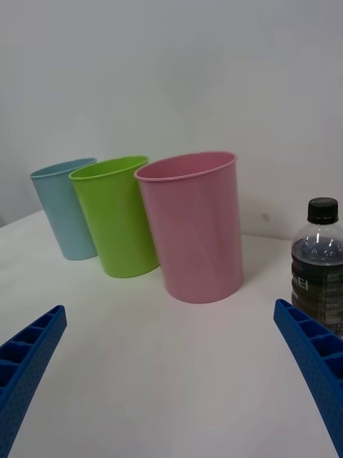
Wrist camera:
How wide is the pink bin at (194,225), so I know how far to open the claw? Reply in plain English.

About 0.144m across.

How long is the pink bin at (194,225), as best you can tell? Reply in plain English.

I'd put the pink bin at (194,225) at 0.267m.

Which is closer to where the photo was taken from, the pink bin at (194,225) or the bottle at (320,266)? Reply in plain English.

The bottle is closer.

